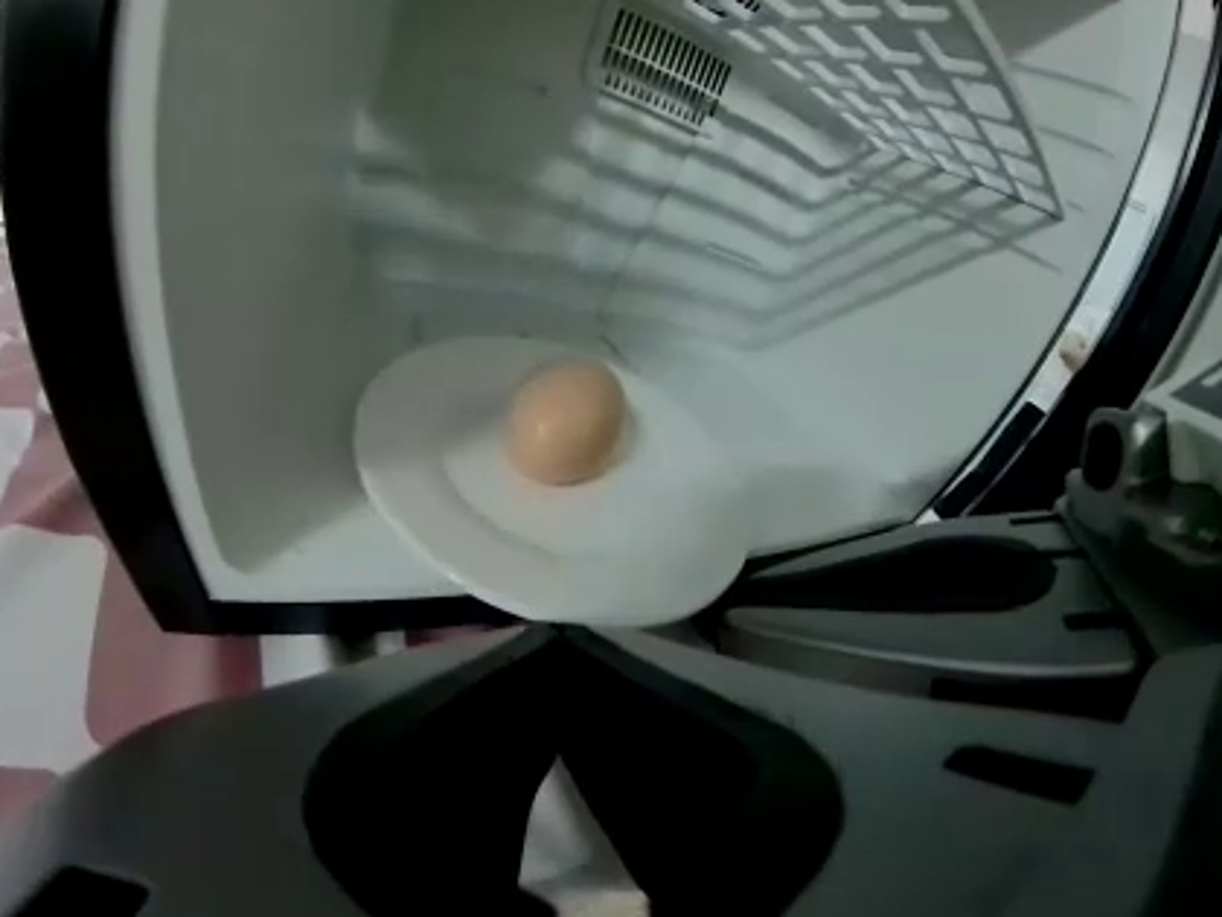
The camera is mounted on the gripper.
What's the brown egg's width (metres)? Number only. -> 0.040
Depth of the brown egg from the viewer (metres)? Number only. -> 0.142
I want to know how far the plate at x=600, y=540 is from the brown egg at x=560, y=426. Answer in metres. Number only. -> 0.040
